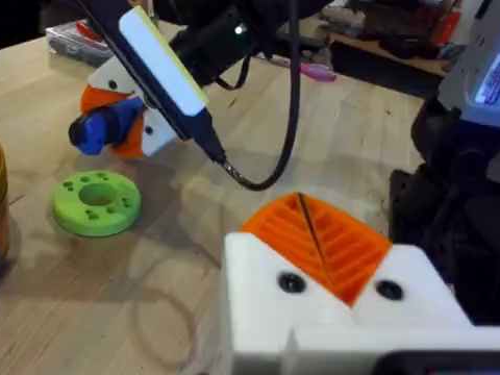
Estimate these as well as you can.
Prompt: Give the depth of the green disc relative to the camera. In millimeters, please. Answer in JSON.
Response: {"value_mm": 411}

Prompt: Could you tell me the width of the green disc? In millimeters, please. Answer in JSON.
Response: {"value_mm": 84}

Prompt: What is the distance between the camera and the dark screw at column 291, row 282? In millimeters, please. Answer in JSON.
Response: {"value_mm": 115}

